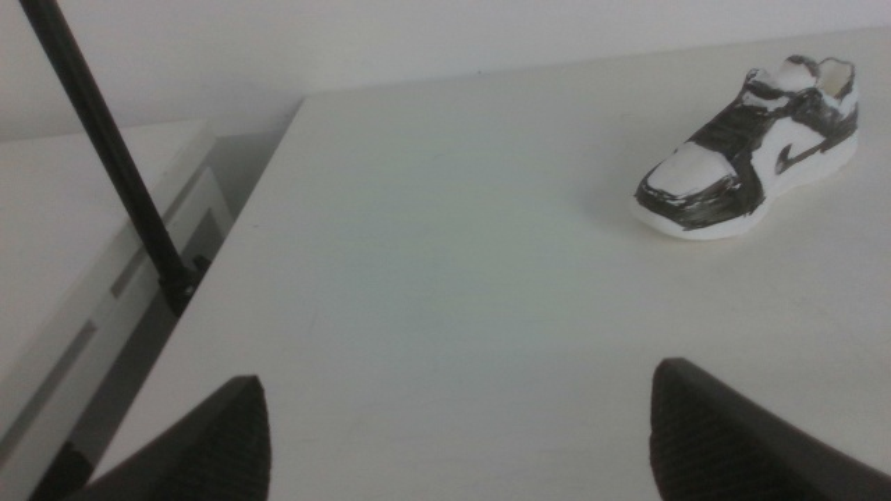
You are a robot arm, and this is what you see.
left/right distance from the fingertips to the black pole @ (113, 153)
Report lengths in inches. 8.9 in left
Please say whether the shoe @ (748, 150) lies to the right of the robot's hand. yes
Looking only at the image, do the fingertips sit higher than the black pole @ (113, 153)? no
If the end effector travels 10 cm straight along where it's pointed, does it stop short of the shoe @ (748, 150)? yes
